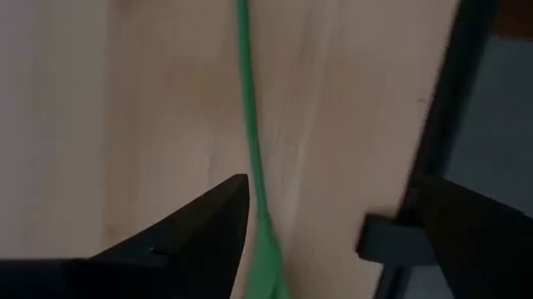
In this picture, how far from the camera is the lone yellow tulip at (252,135) in centimetres? Return JSON. Answer: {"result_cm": 15.5}
Check whether the lone yellow tulip at (252,135) lies right of the TCP. Return JSON. Answer: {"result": false}
